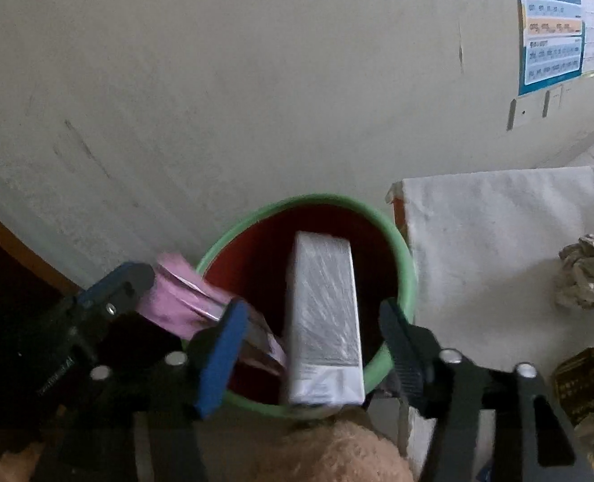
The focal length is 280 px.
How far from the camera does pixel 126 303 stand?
0.132m

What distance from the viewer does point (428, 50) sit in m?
0.316

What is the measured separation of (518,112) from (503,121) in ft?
0.203

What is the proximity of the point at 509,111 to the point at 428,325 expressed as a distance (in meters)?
0.558

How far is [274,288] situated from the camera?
40.7 centimetres

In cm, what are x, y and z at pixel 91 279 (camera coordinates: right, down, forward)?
(-44.5, 8.5, 47.3)

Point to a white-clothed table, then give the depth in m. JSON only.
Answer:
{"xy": [517, 221], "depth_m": 0.229}

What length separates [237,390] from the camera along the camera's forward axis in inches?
8.79

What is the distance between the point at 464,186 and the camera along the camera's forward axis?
10.97 inches

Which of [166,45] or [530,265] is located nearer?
[530,265]

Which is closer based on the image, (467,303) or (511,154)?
(467,303)

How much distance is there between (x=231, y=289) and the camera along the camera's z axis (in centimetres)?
35.7

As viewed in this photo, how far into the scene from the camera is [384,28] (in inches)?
11.14

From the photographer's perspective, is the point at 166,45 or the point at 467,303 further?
the point at 166,45

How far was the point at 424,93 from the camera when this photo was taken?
37.5cm

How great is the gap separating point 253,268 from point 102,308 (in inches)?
10.45

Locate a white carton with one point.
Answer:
(322, 311)

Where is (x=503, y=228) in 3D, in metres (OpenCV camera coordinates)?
(0.218, -0.012, 0.233)

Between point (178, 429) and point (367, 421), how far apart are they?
0.210 metres
